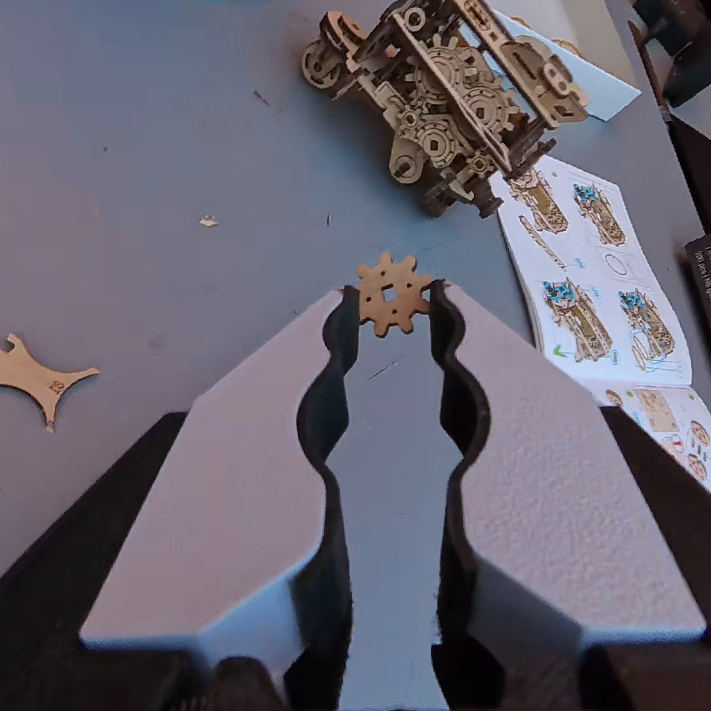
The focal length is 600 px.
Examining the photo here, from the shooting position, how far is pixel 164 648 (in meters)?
0.065

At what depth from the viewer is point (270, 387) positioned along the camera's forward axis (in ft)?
0.334

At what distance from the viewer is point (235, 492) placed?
0.083 metres

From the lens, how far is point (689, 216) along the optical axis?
0.468 m

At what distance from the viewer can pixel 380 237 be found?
267 mm

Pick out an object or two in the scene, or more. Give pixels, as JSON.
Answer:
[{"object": "small wooden gear", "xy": [391, 295]}]

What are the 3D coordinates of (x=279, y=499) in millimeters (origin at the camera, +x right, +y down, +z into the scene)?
(-9, 19, 81)

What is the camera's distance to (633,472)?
8.1 cm

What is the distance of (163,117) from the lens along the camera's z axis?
0.229m

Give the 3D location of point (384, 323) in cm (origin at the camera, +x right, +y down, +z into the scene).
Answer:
(0.9, -0.8, 15.1)

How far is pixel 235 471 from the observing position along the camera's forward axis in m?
0.086
